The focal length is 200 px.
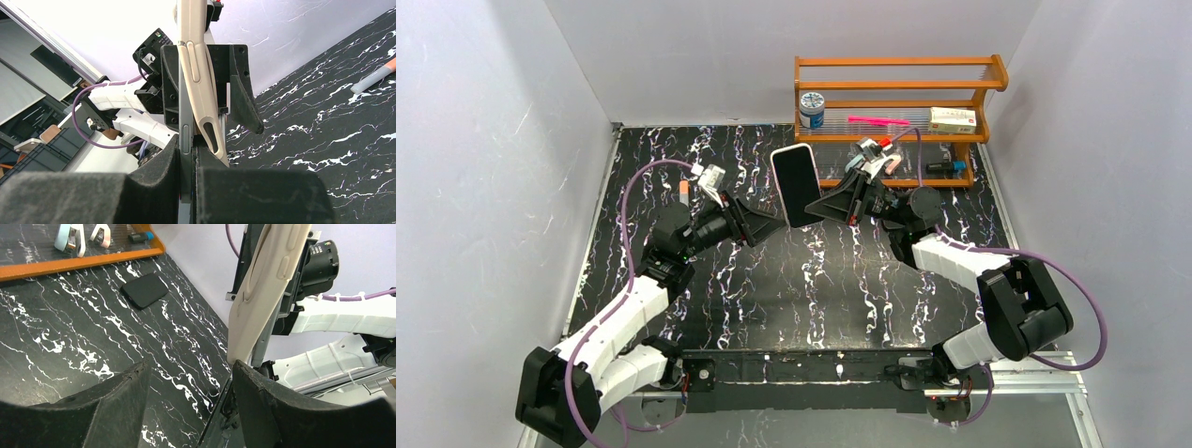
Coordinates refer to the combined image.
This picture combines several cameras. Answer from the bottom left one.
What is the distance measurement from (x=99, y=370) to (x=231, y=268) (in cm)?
55.7

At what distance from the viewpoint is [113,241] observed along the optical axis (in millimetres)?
539

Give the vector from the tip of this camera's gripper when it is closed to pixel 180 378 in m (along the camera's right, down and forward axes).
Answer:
(-0.031, 0.078, 0.333)

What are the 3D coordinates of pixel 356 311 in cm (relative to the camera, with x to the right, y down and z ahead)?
(26.2, -4.3, 32.3)

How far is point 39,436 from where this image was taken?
4.7 centimetres

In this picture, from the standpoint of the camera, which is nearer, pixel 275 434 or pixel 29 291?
pixel 275 434

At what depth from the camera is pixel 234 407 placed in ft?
1.727

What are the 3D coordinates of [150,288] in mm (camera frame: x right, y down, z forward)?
(-120, -136, 562)

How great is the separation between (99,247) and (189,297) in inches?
12.09

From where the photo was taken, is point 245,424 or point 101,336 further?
point 101,336

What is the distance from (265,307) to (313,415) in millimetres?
79

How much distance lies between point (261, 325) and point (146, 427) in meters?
0.320

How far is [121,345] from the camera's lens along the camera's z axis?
1.351ft

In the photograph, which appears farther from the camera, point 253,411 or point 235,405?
point 235,405

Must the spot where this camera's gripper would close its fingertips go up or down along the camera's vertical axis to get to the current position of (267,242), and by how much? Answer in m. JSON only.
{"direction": "up", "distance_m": 0.071}

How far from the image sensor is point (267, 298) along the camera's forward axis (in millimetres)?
114

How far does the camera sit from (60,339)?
1.102 feet

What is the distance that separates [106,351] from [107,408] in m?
0.336

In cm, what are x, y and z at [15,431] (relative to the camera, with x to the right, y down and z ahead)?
(-3.7, 1.9, 4.1)

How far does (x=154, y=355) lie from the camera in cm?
46.0

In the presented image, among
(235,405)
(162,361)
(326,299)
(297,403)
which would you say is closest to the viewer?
(297,403)

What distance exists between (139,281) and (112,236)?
0.149 metres

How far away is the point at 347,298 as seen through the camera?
329mm

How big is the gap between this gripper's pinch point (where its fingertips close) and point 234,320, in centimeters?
4.6

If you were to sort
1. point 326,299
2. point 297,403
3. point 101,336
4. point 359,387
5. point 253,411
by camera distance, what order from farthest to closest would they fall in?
1. point 359,387
2. point 101,336
3. point 326,299
4. point 253,411
5. point 297,403

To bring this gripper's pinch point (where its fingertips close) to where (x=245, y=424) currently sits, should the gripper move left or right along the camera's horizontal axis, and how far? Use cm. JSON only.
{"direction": "right", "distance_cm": 3.1}

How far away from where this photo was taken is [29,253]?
37.1 centimetres
